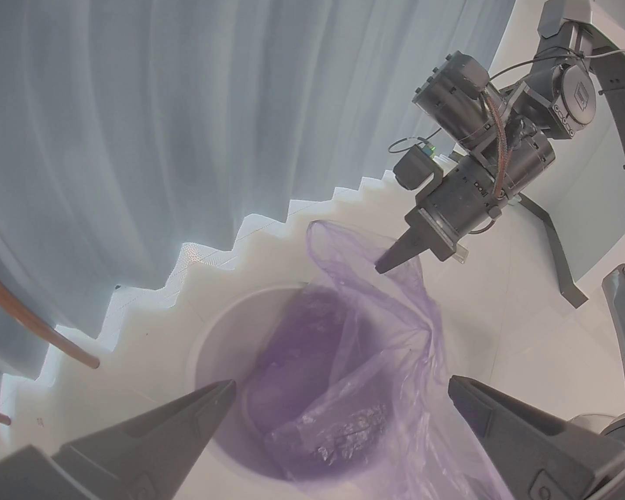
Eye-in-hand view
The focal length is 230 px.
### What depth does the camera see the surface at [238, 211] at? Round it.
24 inches

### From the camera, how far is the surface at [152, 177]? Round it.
15 inches

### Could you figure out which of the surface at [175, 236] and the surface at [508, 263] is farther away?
the surface at [508, 263]

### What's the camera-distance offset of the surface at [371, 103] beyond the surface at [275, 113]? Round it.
6 inches

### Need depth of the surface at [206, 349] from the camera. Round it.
9 inches

